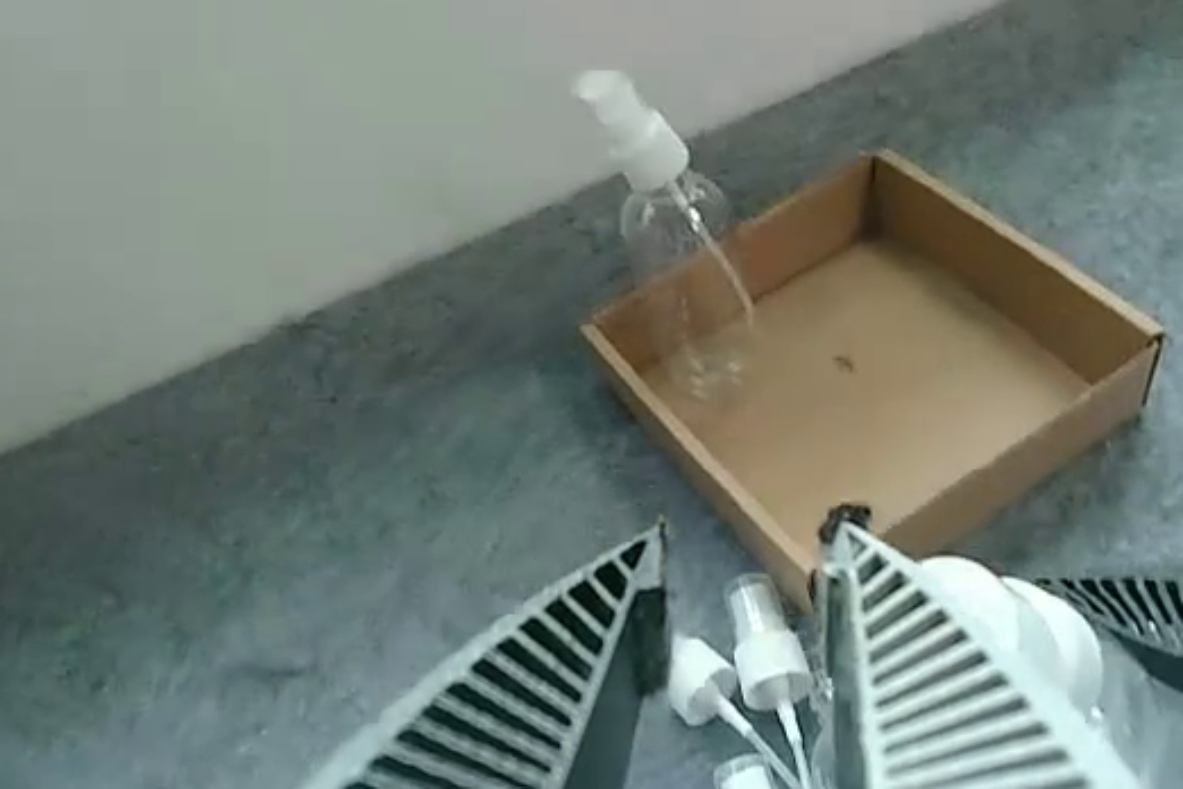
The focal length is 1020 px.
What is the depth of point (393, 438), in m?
0.444
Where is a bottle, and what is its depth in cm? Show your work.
Position in the image: (676, 209)
Edge pixels: (626, 244), (728, 212)
Size in the image = √((728 − 626)² + (244 − 212)²) = 107 px
Physical size ≈ 3.9 cm
Distance from the camera = focal length × physical size / size in the image = 1020 × 3.9 / 107 = 37.2 cm
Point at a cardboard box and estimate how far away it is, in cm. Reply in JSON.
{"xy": [939, 361], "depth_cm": 41.2}
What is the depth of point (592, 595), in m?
0.121
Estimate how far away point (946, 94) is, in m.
0.524
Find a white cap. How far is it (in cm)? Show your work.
Position in the image: (647, 148)
Edge pixels: (595, 70), (668, 180)
Size in the image = √((668 − 595)² + (180 − 70)²) = 132 px
Physical size ≈ 4.2 cm
Distance from the camera = focal length × physical size / size in the image = 1020 × 4.2 / 132 = 32.5 cm
